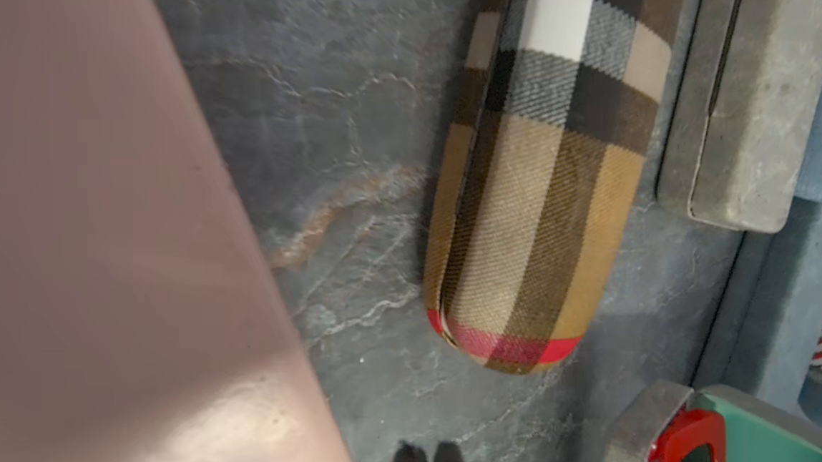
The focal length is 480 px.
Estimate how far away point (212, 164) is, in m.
0.10
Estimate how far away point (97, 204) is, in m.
0.09
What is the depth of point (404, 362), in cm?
16.8
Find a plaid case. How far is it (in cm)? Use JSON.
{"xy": [567, 60], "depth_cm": 13.0}
